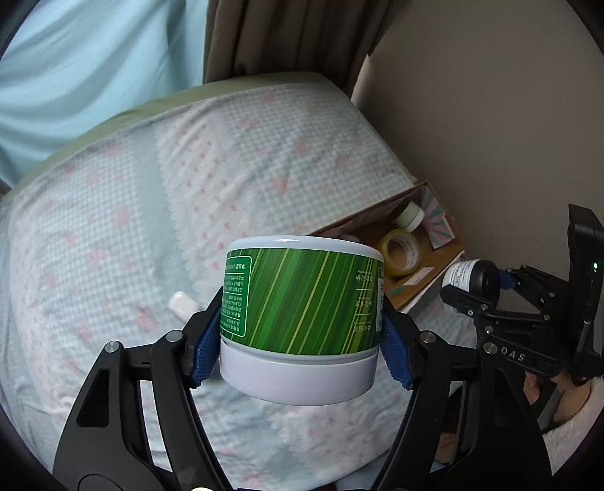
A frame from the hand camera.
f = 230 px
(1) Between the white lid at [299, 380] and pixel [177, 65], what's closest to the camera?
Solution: Between pixel [177, 65] and the white lid at [299, 380], the nearer to the camera turns out to be the white lid at [299, 380].
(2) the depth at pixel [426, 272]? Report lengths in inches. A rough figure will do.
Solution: The estimated depth of pixel [426, 272] from the camera is 16 inches.
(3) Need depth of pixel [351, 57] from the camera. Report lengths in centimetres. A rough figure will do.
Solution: Pixel [351, 57] is at a depth of 66 centimetres.
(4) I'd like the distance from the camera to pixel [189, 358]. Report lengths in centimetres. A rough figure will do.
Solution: The camera is separated from pixel [189, 358] by 7 centimetres.
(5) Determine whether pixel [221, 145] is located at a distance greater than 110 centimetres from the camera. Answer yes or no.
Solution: no
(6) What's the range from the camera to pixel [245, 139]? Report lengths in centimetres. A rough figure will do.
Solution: The camera is separated from pixel [245, 139] by 51 centimetres.
